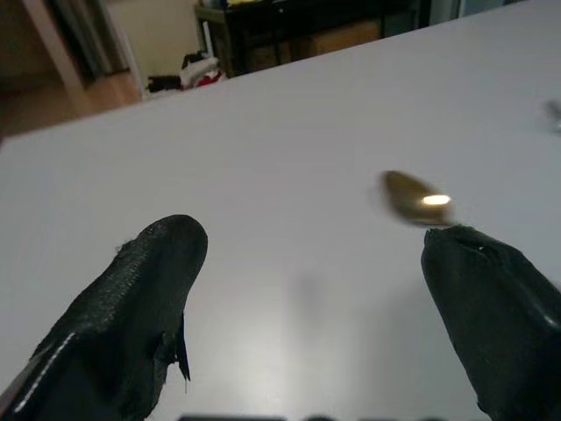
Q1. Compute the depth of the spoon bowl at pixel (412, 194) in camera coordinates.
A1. ~23.9 centimetres.

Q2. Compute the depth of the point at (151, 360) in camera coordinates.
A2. ~7.0 centimetres.

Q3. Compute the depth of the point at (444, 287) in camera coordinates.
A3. ~9.2 centimetres.

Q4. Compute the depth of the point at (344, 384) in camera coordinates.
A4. ~16.9 centimetres.

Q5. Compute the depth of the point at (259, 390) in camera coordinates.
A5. ~17.3 centimetres.

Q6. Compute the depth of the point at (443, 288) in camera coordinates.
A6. ~9.3 centimetres.

